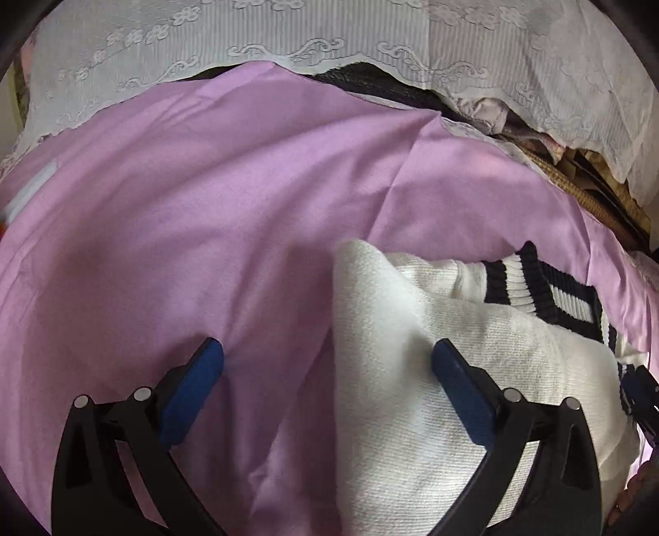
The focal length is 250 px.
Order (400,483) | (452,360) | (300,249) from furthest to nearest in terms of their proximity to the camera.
(300,249), (452,360), (400,483)

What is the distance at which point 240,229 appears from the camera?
135 millimetres

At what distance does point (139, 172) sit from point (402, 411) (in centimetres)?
21.4

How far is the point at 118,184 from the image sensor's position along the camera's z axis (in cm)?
12.9

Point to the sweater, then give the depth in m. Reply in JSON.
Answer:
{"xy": [412, 392], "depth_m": 0.085}

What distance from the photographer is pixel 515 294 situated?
13.9cm

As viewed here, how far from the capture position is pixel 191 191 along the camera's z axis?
0.129 m

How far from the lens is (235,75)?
0.229 m

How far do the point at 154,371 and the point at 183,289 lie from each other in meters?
0.041

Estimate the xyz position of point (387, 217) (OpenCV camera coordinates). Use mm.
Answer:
(41, -37, 168)

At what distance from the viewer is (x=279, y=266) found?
12.5 cm

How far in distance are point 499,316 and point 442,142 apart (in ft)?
0.565

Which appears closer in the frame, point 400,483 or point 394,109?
point 400,483

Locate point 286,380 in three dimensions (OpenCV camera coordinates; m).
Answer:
(-0.016, 0.043, 0.093)

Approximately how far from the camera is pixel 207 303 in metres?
0.107

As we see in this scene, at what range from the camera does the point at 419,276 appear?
13.0 cm

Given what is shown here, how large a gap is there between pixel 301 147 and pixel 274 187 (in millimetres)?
43

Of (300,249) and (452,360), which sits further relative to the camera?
(300,249)
